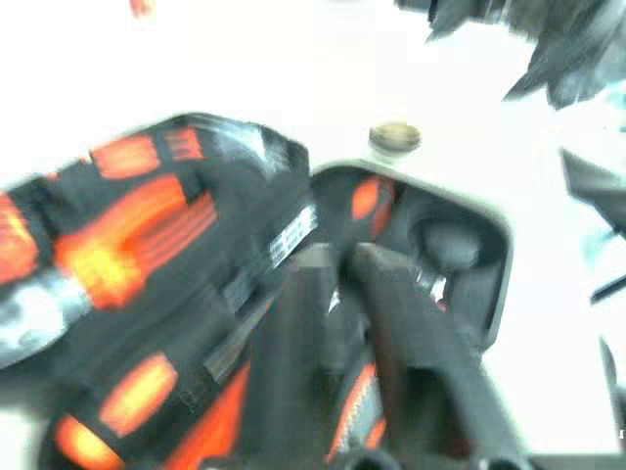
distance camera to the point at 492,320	0.187m.
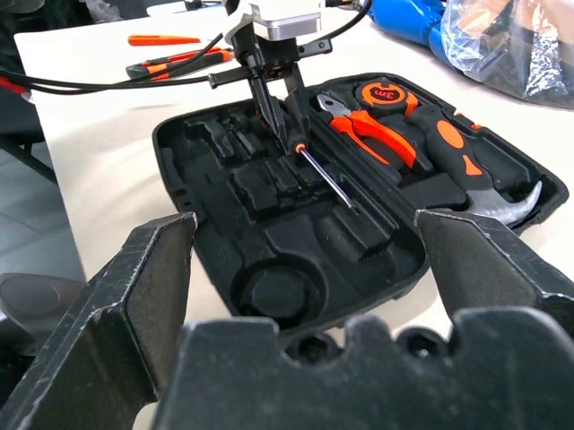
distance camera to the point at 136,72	0.426m.
